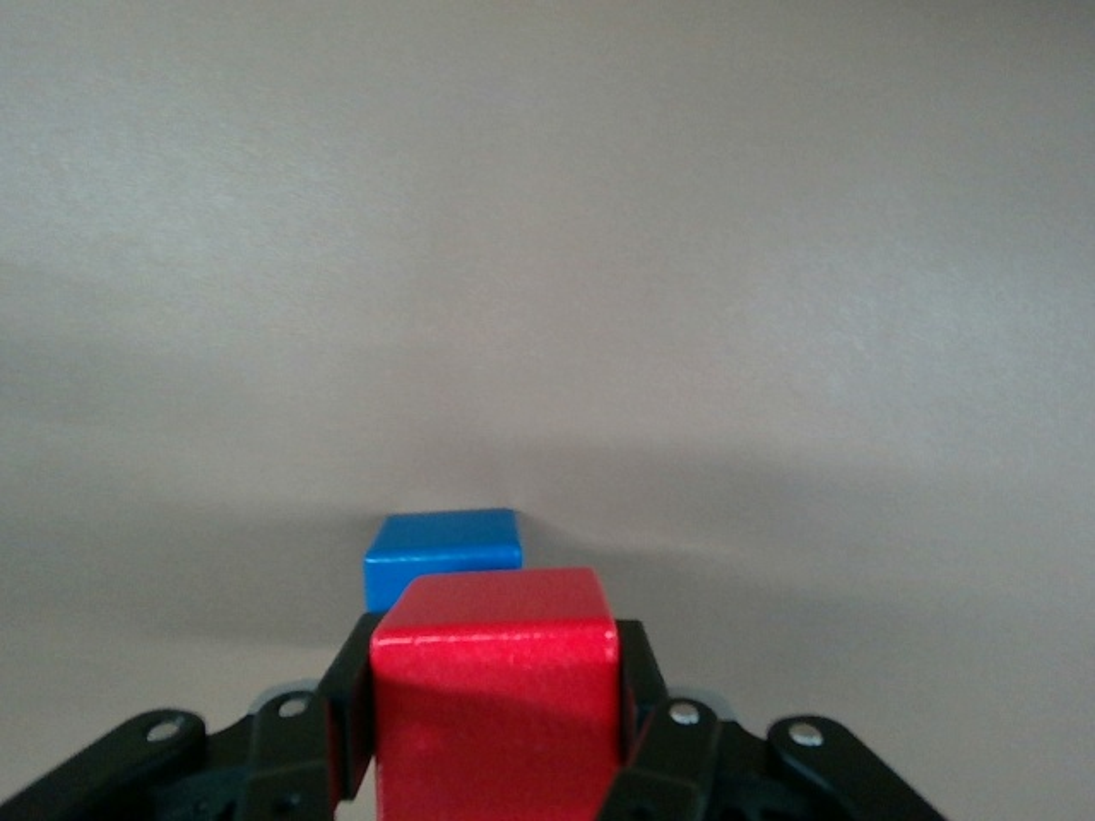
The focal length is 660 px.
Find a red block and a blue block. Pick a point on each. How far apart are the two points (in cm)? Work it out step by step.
Red block: pixel (497, 666), depth ≈ 13.1 cm
Blue block: pixel (416, 546), depth ≈ 21.4 cm
Gap across the image ≈ 3.4 cm
Depth gap = 21.4 − 13.1 = 8.3 cm
Total distance = √(gap across the image² + depth gap²) = √(3.4² + 8.3²) = 9.0 cm
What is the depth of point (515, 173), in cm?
24.2
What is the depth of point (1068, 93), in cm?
26.0
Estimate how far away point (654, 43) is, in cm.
24.2
